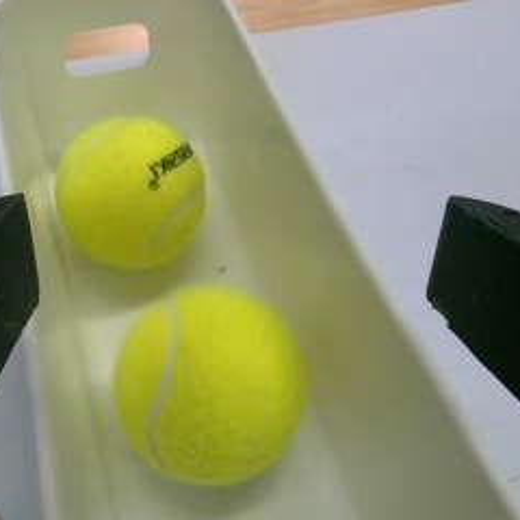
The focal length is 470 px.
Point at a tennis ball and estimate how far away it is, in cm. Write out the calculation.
Position in the image: (211, 373)
Edges: (179, 480), (241, 293)
Apparent span = sqrt((241 - 179)^2 + (480 - 293)^2) = 197 px
True span ≈ 6.7 cm
Distance from the camera = focal length * true span / apparent span = 470 * 6.7 / 197 = 16.0 cm
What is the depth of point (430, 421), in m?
0.119
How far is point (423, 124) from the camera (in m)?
0.293
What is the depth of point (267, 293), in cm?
21.7
